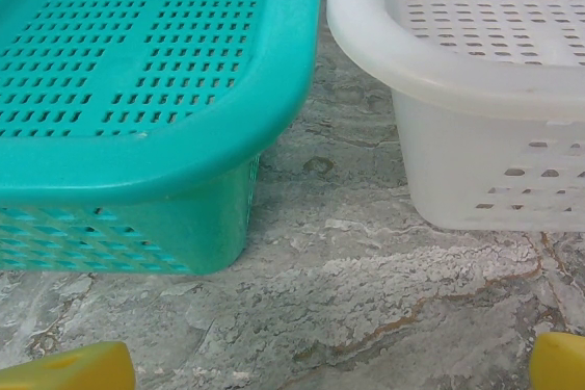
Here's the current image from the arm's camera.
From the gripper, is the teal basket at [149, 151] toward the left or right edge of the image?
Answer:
Left.
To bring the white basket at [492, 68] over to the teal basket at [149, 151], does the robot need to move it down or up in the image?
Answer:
Down.
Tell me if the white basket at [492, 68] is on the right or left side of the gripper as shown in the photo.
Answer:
Right.
